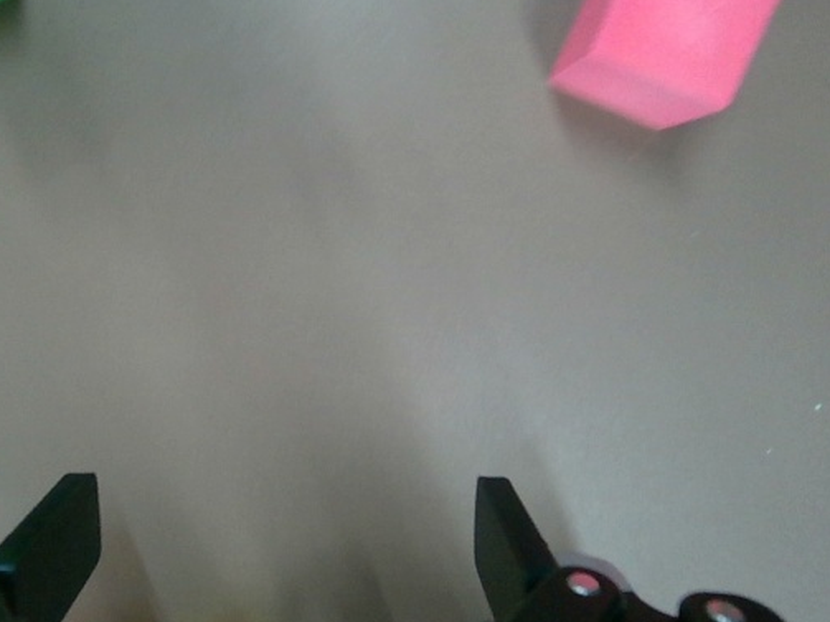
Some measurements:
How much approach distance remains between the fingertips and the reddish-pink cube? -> It's 10.9 centimetres.
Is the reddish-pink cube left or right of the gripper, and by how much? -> About 15.3 centimetres right.
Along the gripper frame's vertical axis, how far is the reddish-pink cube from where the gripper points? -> 16.1 centimetres up in the wrist view.
